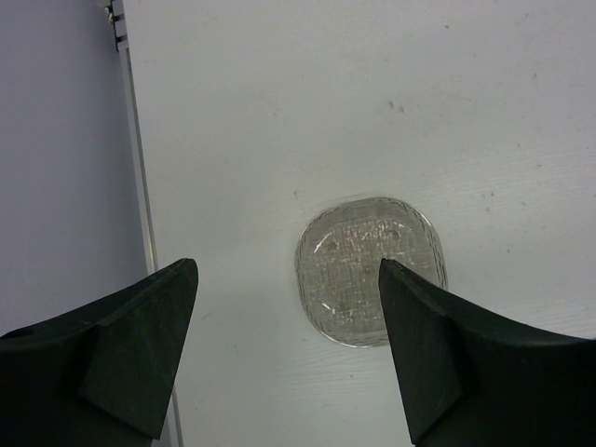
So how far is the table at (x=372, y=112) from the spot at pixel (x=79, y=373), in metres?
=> 0.368 metres.
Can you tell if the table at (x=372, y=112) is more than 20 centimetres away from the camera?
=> Yes.
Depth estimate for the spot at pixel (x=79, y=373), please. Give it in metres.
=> 0.072 metres.
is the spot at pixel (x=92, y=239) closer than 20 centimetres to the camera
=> No.
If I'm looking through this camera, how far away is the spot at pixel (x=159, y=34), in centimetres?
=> 43.9 centimetres.
